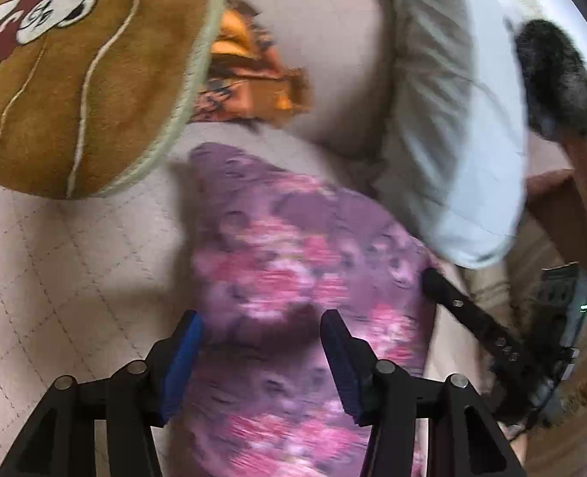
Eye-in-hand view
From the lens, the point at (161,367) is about 0.070 metres away.
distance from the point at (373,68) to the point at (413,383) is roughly 0.306 metres
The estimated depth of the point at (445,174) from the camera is 0.231 metres.
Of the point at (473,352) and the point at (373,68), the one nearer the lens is the point at (373,68).
